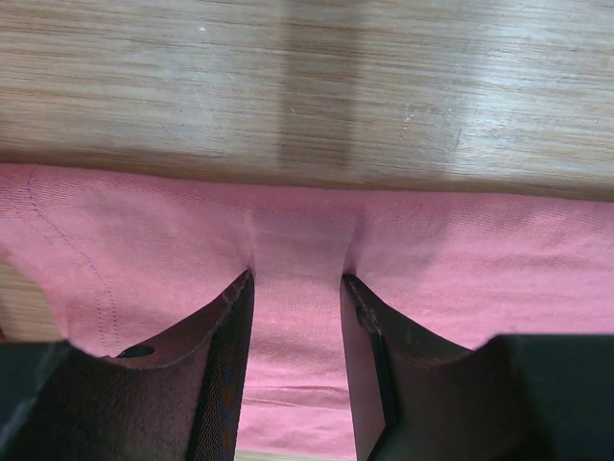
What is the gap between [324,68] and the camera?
9.9cm

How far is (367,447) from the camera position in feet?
0.29

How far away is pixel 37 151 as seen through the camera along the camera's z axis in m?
0.12

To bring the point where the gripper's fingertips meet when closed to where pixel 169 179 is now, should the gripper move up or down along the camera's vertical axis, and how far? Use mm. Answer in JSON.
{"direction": "up", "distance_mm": 36}

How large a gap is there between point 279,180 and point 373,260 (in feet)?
0.15

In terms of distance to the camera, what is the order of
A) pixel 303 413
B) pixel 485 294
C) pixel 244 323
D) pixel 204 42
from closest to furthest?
1. pixel 204 42
2. pixel 244 323
3. pixel 485 294
4. pixel 303 413

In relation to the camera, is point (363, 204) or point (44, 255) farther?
point (44, 255)

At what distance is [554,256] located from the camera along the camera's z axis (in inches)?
5.09

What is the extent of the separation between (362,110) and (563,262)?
90 mm

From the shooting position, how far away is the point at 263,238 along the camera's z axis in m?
0.14

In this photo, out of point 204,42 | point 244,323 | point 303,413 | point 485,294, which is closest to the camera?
point 204,42

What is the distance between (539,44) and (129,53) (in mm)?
104

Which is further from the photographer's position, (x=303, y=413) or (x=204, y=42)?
(x=303, y=413)

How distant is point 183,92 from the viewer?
0.348 feet

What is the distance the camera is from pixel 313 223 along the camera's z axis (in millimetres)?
130

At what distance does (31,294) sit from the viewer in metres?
0.18

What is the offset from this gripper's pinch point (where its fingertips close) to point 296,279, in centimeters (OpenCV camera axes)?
(-0.1, 0.0, 0.1)

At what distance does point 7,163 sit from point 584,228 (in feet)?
0.63

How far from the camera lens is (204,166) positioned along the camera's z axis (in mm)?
122

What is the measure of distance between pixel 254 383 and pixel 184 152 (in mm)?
135

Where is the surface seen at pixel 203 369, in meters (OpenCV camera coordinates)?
(-0.019, 0.025, 0.069)

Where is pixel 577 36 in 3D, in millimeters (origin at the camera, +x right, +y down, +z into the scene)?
(64, -47, 89)

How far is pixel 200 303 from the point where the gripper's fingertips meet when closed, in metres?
0.05

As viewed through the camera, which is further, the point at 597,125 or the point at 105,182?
the point at 105,182

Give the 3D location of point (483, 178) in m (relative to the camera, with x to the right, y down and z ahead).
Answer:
(0.054, -0.017, 0.116)

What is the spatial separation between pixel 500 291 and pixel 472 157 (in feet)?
0.20

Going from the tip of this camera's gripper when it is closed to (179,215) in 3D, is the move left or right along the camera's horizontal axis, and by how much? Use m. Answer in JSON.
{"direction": "left", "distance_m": 0.042}
